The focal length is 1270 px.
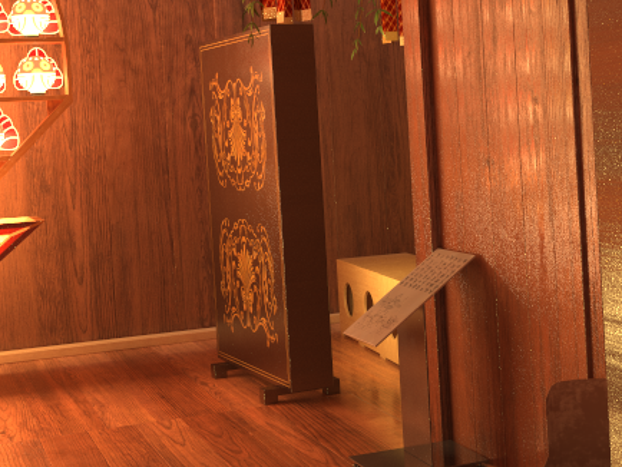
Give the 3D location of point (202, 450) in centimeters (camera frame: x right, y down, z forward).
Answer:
(-30, 62, 374)

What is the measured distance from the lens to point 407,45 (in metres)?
3.51

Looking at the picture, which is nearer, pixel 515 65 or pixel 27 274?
pixel 515 65

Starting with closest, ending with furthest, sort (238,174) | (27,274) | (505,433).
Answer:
(505,433)
(238,174)
(27,274)

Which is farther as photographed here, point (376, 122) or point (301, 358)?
point (376, 122)

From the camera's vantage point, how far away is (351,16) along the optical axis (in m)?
5.91

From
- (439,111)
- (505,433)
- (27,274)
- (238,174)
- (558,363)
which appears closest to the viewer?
(558,363)

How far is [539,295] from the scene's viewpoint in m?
2.93

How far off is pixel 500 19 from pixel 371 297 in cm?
219

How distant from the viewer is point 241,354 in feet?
15.3

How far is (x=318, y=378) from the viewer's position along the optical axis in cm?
423

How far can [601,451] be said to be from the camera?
261 centimetres

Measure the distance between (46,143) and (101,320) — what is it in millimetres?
797

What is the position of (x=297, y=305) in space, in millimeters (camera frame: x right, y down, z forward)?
(-41, 234, 4188)

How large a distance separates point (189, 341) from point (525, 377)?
9.28 feet

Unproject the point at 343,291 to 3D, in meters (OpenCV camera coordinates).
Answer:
(0.14, 0.25, 5.48)

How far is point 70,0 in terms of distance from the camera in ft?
18.2

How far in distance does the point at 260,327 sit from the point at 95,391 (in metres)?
0.70

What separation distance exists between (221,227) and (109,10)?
4.49 feet

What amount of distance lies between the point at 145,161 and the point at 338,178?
896 mm

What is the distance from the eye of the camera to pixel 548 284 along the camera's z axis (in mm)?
2885

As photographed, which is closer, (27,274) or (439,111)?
(439,111)

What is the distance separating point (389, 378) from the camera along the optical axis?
4548mm
